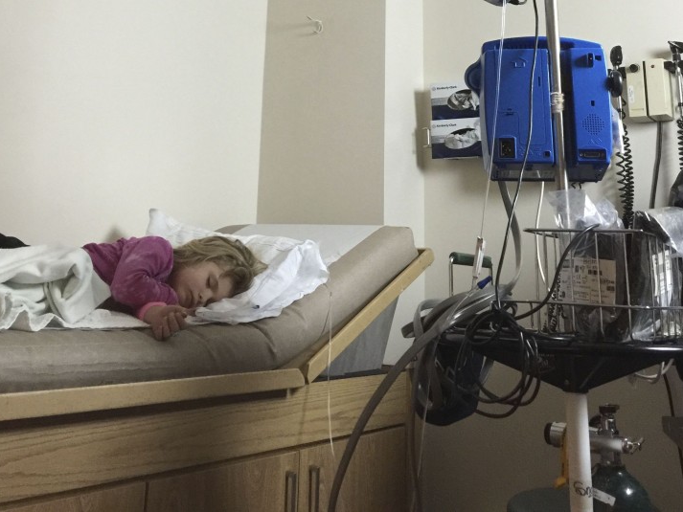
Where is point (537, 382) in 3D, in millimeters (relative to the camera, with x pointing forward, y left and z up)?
(934, -293, -189)

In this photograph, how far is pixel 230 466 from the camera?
1.05 meters

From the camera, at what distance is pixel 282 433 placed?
3.78 ft

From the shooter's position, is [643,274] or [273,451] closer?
[643,274]

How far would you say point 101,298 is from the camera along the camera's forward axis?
3.83 feet

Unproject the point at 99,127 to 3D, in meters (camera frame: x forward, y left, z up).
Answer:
(1.76, 0.68, 0.36)

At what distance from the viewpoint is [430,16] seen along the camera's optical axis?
2063mm

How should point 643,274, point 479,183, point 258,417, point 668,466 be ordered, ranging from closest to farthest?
point 643,274 → point 258,417 → point 668,466 → point 479,183

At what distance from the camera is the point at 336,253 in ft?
4.78

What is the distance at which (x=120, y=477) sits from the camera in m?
0.89

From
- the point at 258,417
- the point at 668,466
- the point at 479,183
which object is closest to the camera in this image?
the point at 258,417

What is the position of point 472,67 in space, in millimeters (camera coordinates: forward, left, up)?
(1236, -259, 372)

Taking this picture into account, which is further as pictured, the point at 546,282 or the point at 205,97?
the point at 205,97

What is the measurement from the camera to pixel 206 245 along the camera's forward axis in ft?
4.39

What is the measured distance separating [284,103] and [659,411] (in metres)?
1.50

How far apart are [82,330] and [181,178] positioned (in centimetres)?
107

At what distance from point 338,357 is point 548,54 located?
0.73 m

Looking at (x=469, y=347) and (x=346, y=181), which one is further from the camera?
(x=346, y=181)

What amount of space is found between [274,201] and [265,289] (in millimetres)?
1041

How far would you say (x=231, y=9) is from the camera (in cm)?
218

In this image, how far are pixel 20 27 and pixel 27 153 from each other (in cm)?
32

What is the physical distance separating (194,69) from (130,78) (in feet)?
0.84

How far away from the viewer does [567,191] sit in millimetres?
915
